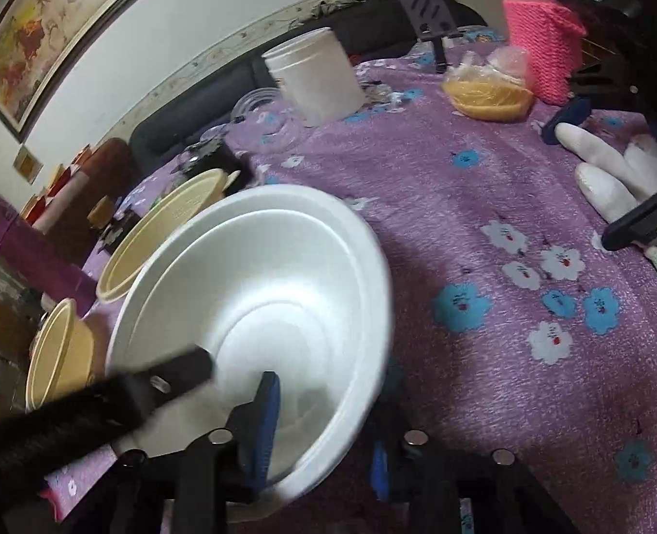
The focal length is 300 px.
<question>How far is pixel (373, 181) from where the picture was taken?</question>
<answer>roughly 20.8 cm</answer>
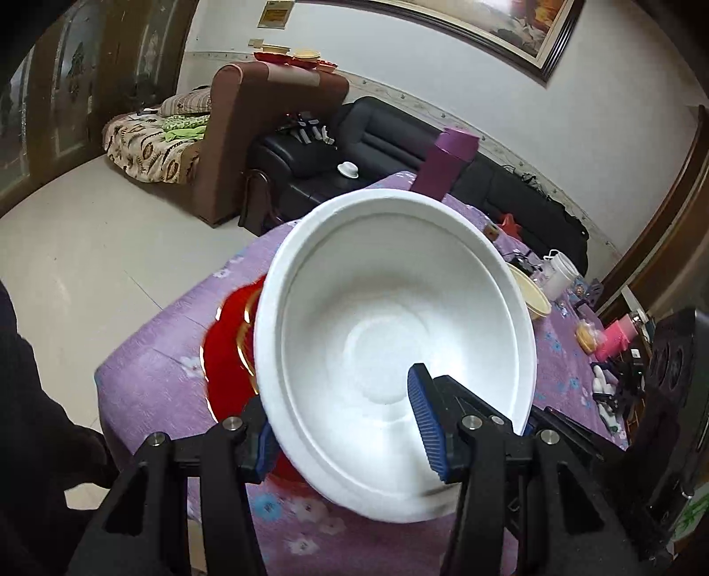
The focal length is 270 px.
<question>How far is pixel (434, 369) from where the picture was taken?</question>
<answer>roughly 15.6 cm</answer>
